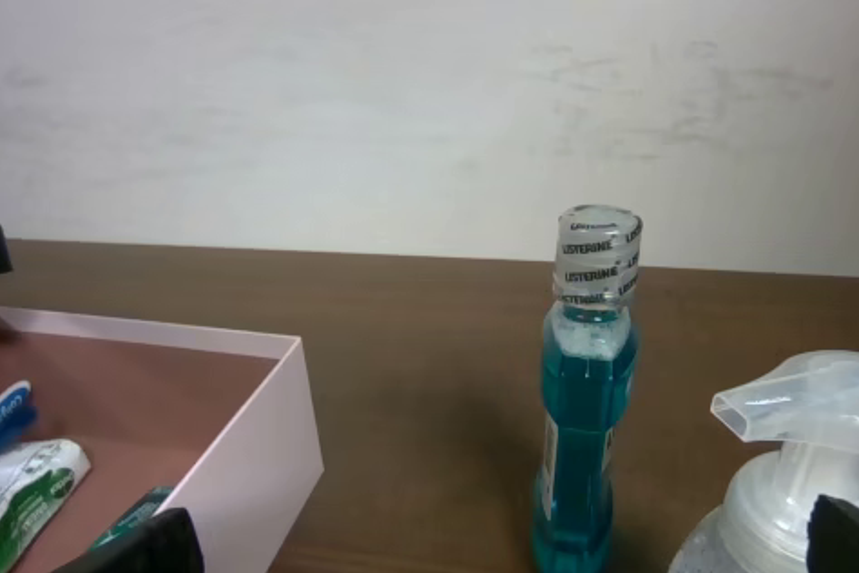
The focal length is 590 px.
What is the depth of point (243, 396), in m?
0.328
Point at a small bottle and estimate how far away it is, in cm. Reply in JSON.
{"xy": [838, 405], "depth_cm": 13.9}
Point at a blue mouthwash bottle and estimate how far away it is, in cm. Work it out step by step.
Location: (588, 329)
Endpoints: (542, 395), (625, 400)
Span in the image = sqrt((625 - 542)^2 + (400 - 395)^2) = 83 px
True span: about 3.2 cm
Distance from the camera = focal length * true span / span in the image = 590 * 3.2 / 83 = 22.7 cm
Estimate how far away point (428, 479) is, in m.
0.346
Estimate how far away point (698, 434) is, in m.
0.382
